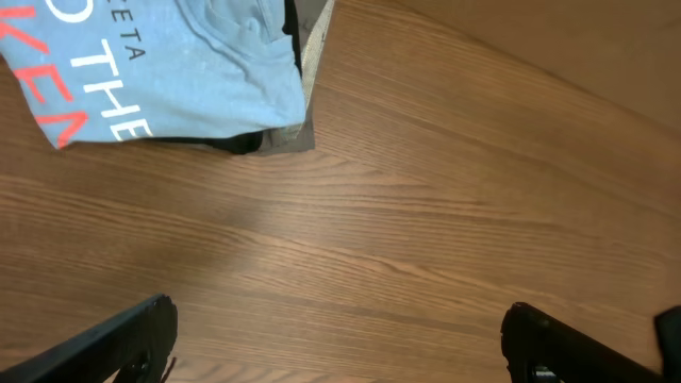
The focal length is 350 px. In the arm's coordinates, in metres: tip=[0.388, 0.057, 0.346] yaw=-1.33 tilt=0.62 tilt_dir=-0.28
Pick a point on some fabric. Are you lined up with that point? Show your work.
Fabric: pixel (168, 68)
Going straight down, the gripper lands at: (244, 237)
Offset right in the image ~ -0.078 m
Offset up in the image ~ 0.157 m
Image right, in the arm's axes = (cos(yaw), sin(yaw)) = (cos(-1.33), sin(-1.33)) = (0.238, -0.971)
Image up, in the arm's axes = (-sin(yaw), cos(yaw)) = (0.971, 0.238)
Move = offset right * image right + offset up * image up = -0.078 * (0.238, -0.971) + 0.157 * (0.971, 0.238) = (0.134, 0.113) m
New position = tip + move = (0.388, 0.057) + (0.134, 0.113) = (0.522, 0.170) m
Length of the move = sqrt(0.134**2 + 0.113**2) = 0.175 m
Lined up (within 0.02 m)? 0.175 >= 0.02, so no
